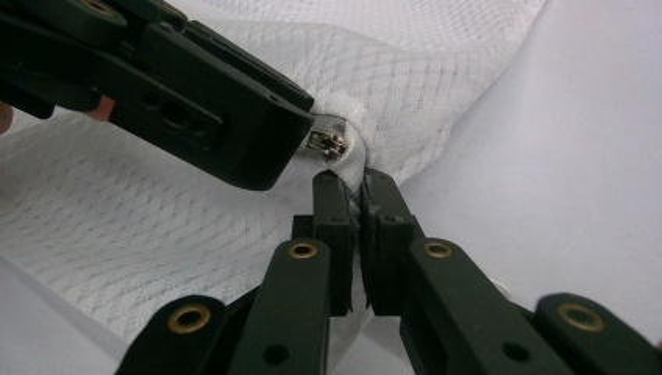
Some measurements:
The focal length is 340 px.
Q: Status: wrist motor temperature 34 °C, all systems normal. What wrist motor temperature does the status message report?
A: 34 °C
Q: Is the distance from the camera to the spot at pixel column 603, row 77 greater than the distance to the spot at pixel column 314, row 49?
A: yes
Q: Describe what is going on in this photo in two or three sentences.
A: Two black jaws reach up from the bottom of the view and pinch a piece of white fabric. Another black tool comes in from the upper left, next to a small metal piece on the fabric. Everything rests on a plain, pale surface.
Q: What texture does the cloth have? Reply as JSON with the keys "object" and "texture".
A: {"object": "cloth", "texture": "mesh-like weave"}
Q: Which of the metal slider near column 328, row 142 and the spot at pixel column 92, row 161 is at the front, depth-wise?
A: Closer: the metal slider near column 328, row 142
Q: Estimate the camera's range to the spot at pixel column 556, row 274.
A: Depth: 12.7 centimetres.
Q: Is the gap between the camera and the spot at pixel column 411, row 60 smaller than 19 centimetres?
A: yes
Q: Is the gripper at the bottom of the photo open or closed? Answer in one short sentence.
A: The gripper is closed, or nearly so, with its jaws pinching some white fabric.
